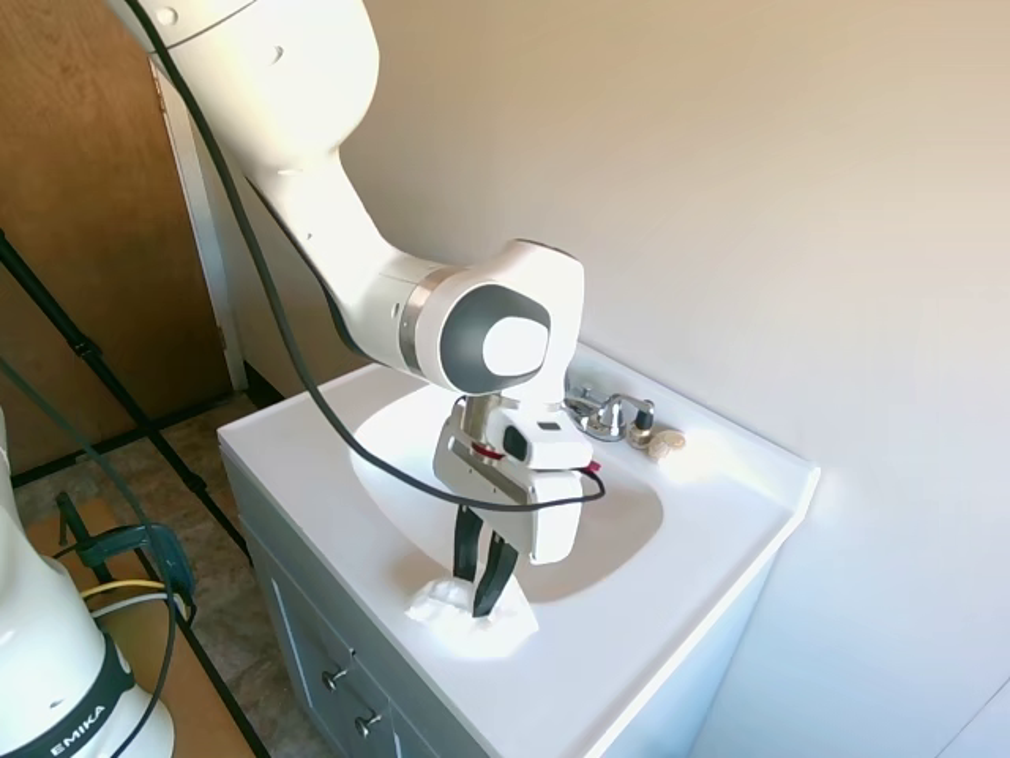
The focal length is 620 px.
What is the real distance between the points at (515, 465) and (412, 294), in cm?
16.4
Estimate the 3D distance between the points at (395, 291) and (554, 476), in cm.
19.5
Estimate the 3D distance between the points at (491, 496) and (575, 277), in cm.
20.8
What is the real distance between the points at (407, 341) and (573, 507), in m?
0.19
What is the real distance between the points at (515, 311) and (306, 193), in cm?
16.6
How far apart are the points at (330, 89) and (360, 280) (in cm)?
20.3
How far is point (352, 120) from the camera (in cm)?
33.6
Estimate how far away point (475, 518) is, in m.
0.61
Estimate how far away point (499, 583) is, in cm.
57.0
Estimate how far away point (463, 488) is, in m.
0.60
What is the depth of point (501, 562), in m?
0.56
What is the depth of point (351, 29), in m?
0.30
